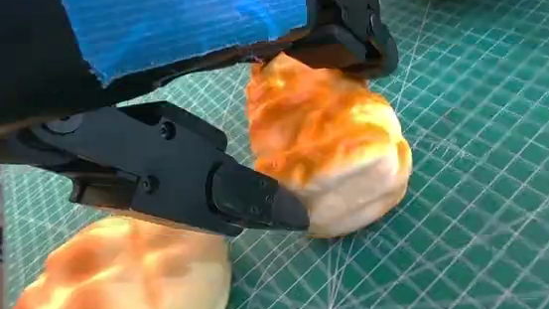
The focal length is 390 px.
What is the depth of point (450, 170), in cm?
16.4
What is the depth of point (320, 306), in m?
0.145
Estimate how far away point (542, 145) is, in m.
0.156
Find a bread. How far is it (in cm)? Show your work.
Position in the image: (126, 302)
Opposite edges: (20, 297), (227, 297)
Apparent size = 227 - 20 = 207 px
Physical size ≈ 7.5 cm
Depth = focal length * physical size / apparent size = 390 * 7.5 / 207 = 14.1 cm
